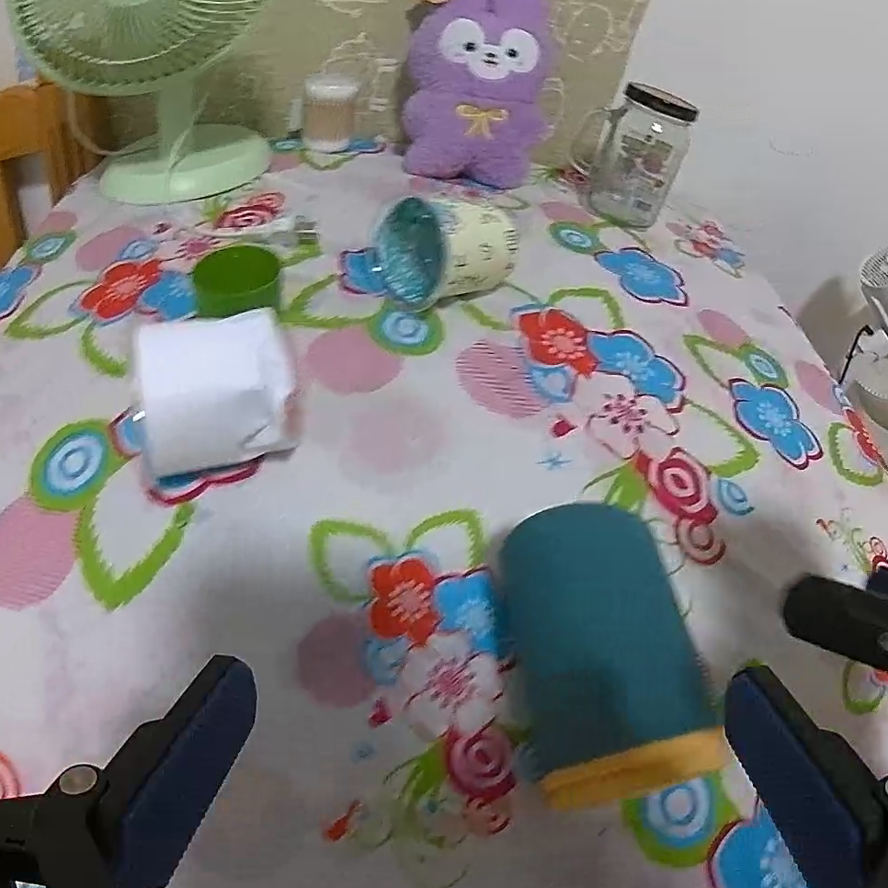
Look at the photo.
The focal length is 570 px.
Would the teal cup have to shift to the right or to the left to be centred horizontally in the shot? left
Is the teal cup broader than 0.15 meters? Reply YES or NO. NO
